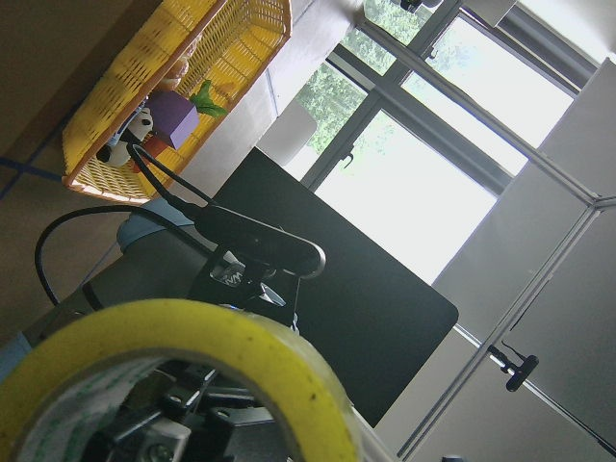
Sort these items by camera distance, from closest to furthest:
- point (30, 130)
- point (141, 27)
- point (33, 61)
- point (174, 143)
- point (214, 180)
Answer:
point (33, 61), point (30, 130), point (141, 27), point (174, 143), point (214, 180)

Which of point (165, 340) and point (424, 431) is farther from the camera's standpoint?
point (424, 431)

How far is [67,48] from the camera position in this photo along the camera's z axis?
46.8cm

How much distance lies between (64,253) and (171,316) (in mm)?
735

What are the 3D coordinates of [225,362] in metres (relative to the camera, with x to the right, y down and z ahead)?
(-0.027, 0.042, 0.145)

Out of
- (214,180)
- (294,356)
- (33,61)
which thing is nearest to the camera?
(294,356)

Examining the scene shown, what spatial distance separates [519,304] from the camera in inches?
51.64

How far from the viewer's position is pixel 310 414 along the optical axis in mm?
135

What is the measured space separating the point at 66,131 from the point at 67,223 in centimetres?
22.8

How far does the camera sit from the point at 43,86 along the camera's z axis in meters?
0.47

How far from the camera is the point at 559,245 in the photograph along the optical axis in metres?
1.33

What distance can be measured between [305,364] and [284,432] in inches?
0.83

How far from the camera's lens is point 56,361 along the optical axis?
148mm

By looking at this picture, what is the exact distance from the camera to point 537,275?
1.32 meters

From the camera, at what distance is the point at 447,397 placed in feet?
4.29

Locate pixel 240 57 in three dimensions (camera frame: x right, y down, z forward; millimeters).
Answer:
(-119, -307, 778)

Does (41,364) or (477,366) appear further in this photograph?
(477,366)

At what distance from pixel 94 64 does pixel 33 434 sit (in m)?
0.49

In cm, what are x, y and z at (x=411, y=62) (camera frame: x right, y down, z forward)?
(30.7, -51.2, 133.6)

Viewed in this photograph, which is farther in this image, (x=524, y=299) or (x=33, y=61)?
(x=524, y=299)

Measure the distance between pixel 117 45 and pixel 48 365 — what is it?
1.604 feet

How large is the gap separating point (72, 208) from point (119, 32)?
1.002ft

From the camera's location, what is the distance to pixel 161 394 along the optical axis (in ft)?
0.62
